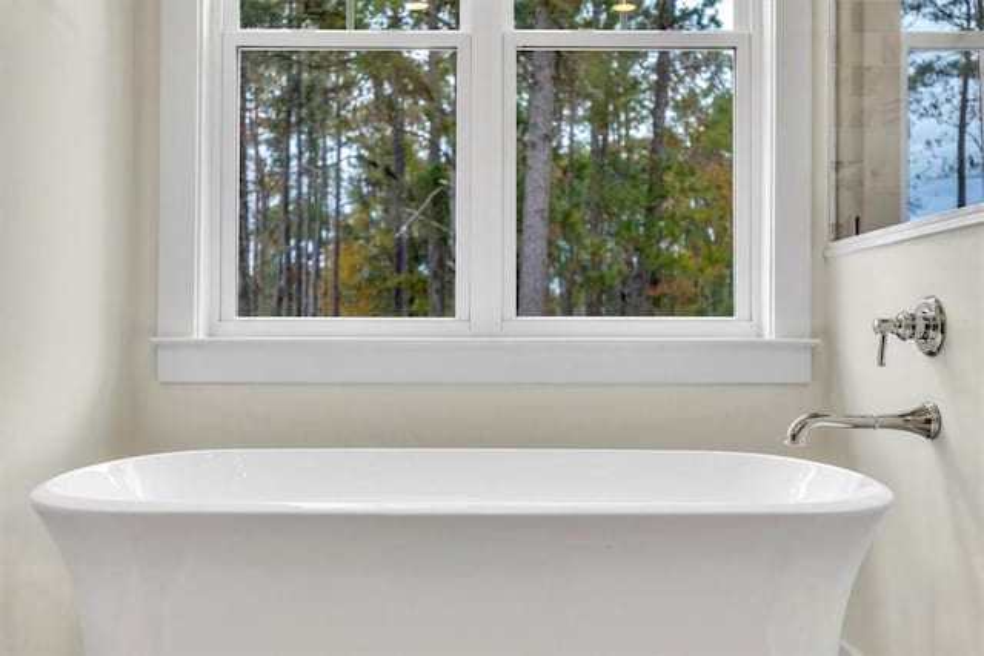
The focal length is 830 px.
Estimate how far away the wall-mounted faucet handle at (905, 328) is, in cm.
158.0
